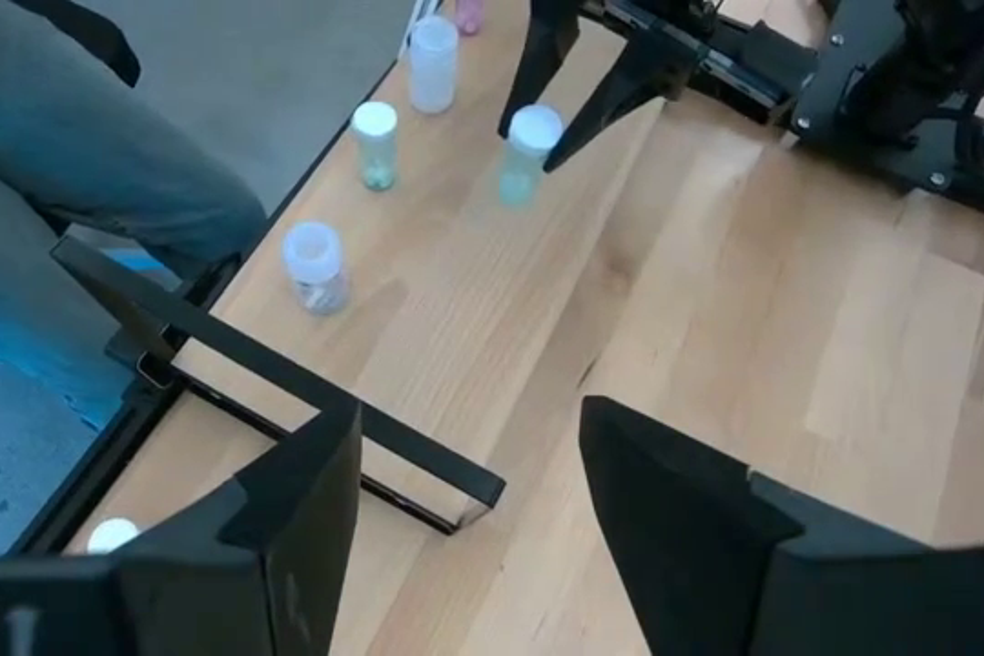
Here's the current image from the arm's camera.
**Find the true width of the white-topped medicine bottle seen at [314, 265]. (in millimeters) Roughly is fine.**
approx. 31 millimeters

